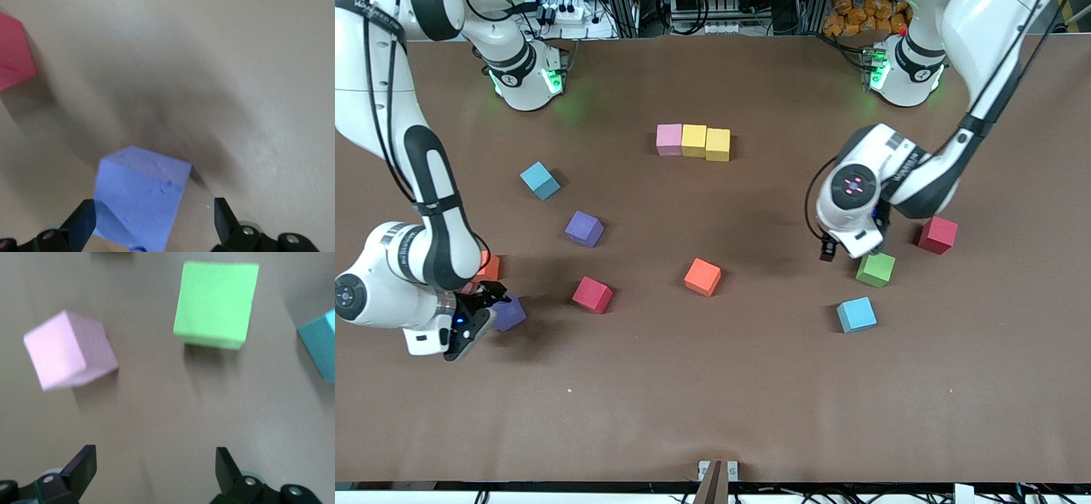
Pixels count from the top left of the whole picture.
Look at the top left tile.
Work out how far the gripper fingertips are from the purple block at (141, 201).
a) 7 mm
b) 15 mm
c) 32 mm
c)
